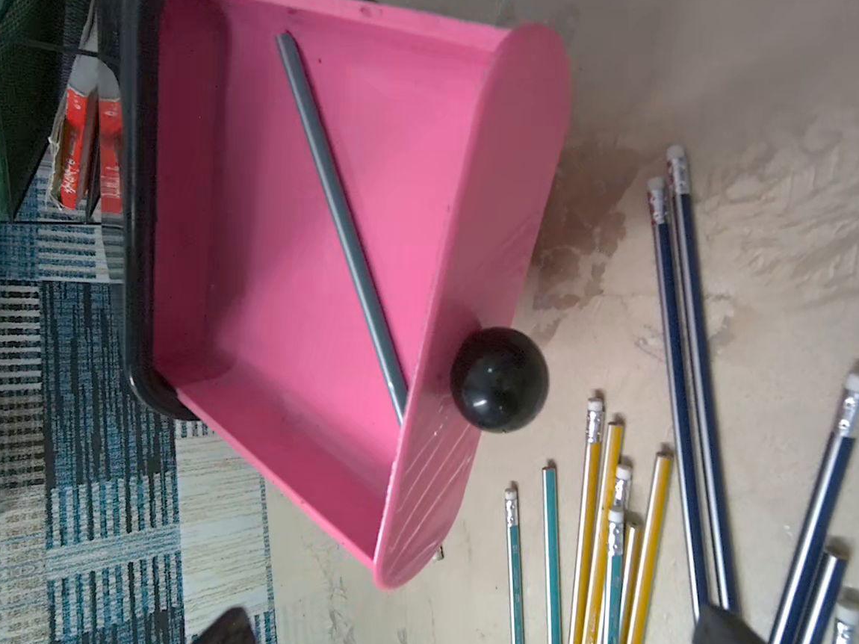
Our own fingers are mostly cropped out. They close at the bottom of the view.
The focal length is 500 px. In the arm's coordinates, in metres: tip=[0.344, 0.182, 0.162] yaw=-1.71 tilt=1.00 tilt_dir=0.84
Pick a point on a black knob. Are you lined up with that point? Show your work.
Black knob: pixel (500, 370)
Spot straight below the gripper: (794, 510)
Offset right in the picture ≈ -0.037 m
Offset up in the picture ≈ 0.048 m
Picture right, in the arm's axes = (cos(yaw), sin(yaw)) = (cos(-1.71), sin(-1.71)) = (-0.139, -0.990)
Picture up, in the arm's axes = (-sin(yaw), cos(yaw)) = (0.990, -0.139)
Move = offset right × picture right + offset up × picture up = -0.037 × (-0.139, -0.990) + 0.048 × (0.990, -0.139) = (0.053, 0.030) m
Target = tip + move = (0.344, 0.182) + (0.053, 0.030) = (0.397, 0.212) m
Length of the move = √(0.053² + 0.030²) = 0.061 m
Lined up (within 0.02 m)? 0.061 ≥ 0.02, so no
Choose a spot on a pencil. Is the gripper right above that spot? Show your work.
Pencil: pixel (595, 404)
Spot straight below the gripper: (794, 510)
Offset right in the picture ≈ -0.086 m
Offset up in the picture ≈ 0.032 m
Picture right, in the arm's axes = (cos(yaw), sin(yaw)) = (cos(-1.71), sin(-1.71)) = (-0.139, -0.990)
Picture up, in the arm's axes = (-sin(yaw), cos(yaw)) = (0.990, -0.139)
Move = offset right × picture right + offset up × picture up = -0.086 × (-0.139, -0.990) + 0.032 × (0.990, -0.139) = (0.044, 0.081) m
Target = tip + move = (0.344, 0.182) + (0.044, 0.081) = (0.388, 0.263) m
Length of the move = √(0.044² + 0.081²) = 0.092 m
Lined up (within 0.02 m)? 0.092 ≥ 0.02, so no
